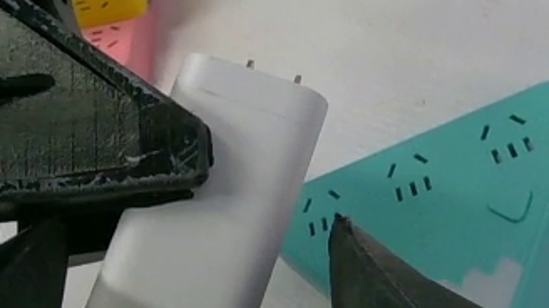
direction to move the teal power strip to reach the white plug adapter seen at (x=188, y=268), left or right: left
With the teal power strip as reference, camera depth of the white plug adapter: closer.
